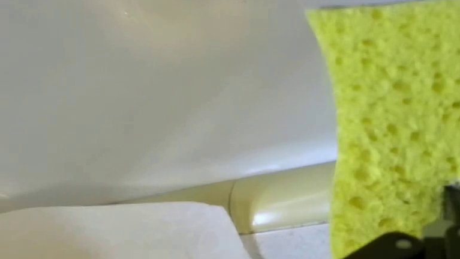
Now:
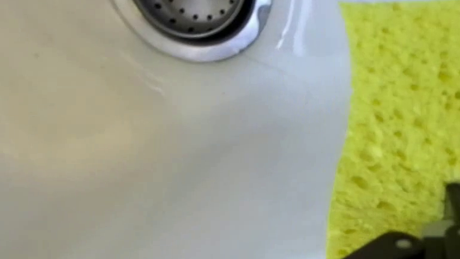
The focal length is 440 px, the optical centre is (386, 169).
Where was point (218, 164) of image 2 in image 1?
hidden
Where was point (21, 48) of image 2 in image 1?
out of view
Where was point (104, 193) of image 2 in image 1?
[216, 69]
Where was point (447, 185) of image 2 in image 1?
moved
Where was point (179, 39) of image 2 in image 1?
out of view
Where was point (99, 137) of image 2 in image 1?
[213, 9]
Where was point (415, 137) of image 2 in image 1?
moved
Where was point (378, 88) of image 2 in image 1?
moved
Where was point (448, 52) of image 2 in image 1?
moved
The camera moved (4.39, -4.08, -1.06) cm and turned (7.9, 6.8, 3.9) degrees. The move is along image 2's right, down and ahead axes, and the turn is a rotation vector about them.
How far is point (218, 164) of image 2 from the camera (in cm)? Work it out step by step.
Same point in image 1: hidden, so can't triangulate
Depth: about 32.2 cm
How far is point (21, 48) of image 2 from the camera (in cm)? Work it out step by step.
Same point in image 1: out of view, so can't triangulate
Depth: about 31.7 cm
